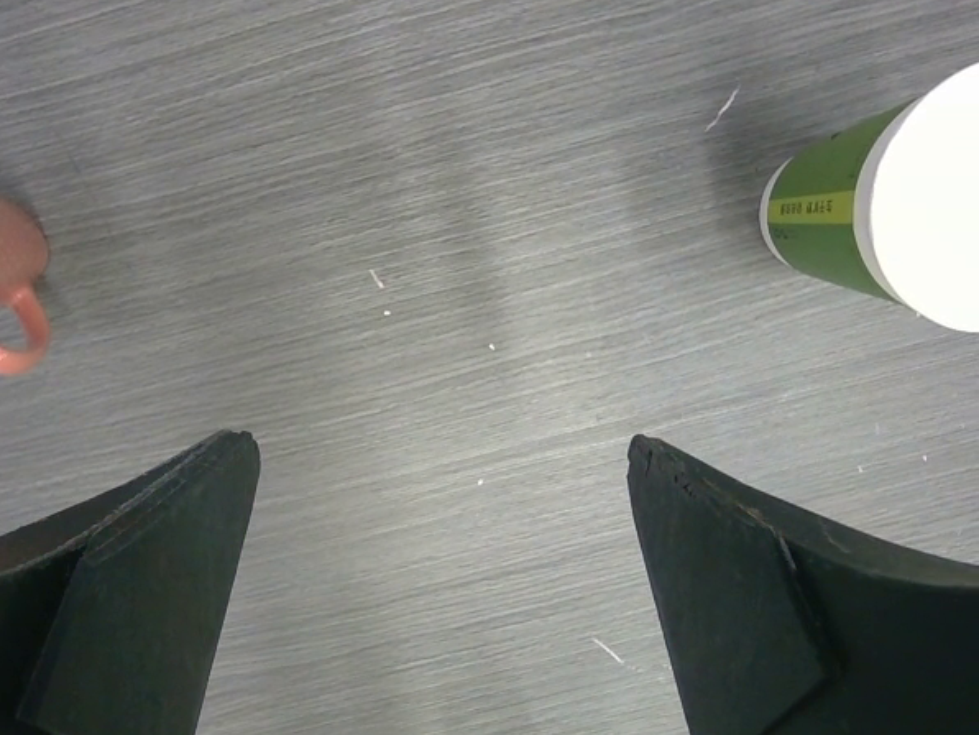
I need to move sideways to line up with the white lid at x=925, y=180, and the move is 0.157 m to the right.
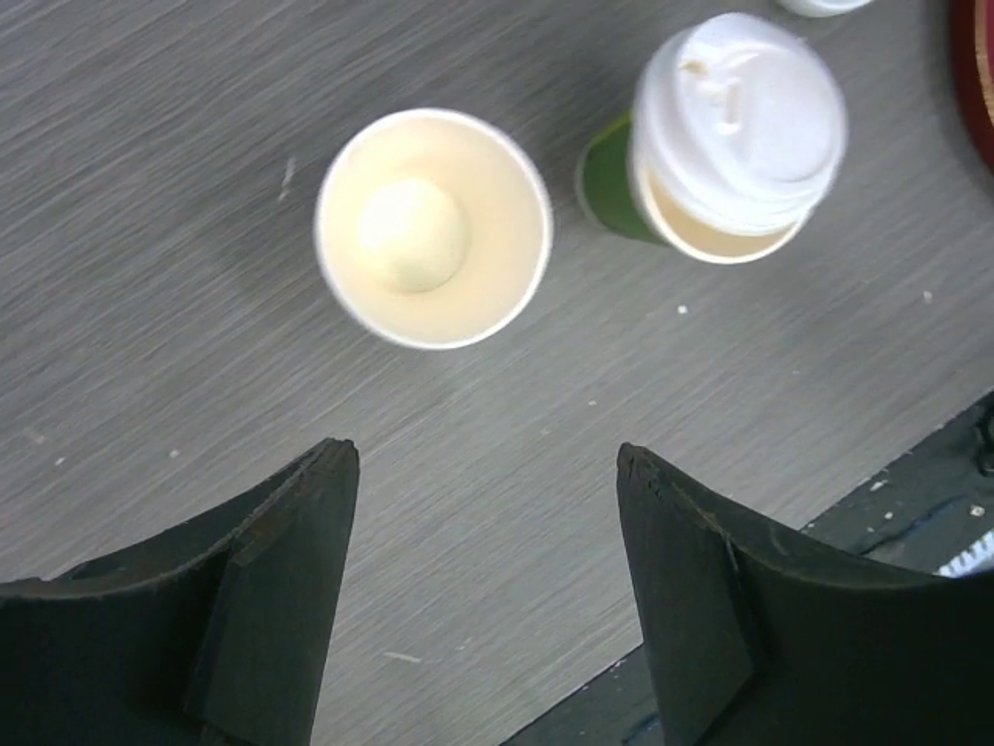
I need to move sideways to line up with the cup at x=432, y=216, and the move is 0.030 m to the left.
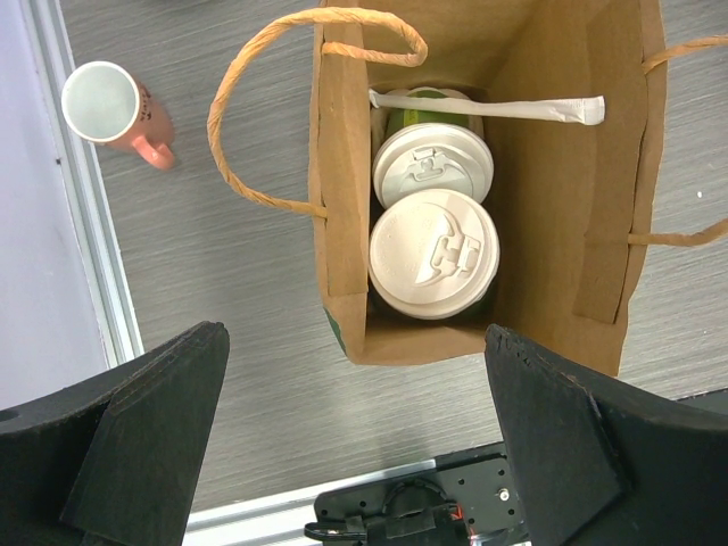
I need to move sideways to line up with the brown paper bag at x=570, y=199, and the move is 0.119 m to the right.
